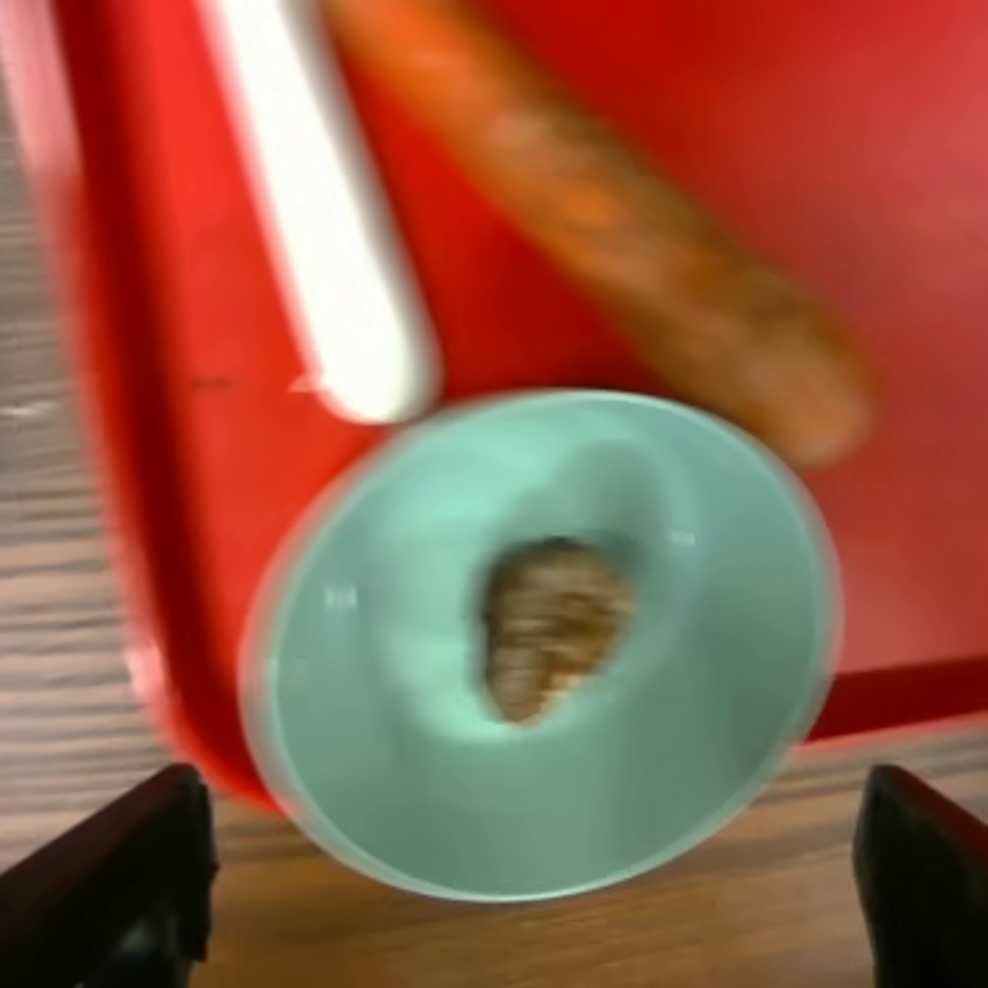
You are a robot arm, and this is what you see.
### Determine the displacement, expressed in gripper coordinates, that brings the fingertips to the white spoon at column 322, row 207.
4.2 cm to the left, then 4.7 cm up, then 10.9 cm forward

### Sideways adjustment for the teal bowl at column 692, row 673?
3.9 cm to the right

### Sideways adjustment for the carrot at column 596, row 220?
1.1 cm to the right

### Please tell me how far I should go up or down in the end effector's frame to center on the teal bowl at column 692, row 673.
6.9 cm down

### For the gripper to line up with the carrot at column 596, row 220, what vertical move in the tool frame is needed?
4.5 cm up

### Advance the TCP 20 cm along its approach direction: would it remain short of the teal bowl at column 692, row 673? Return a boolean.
false

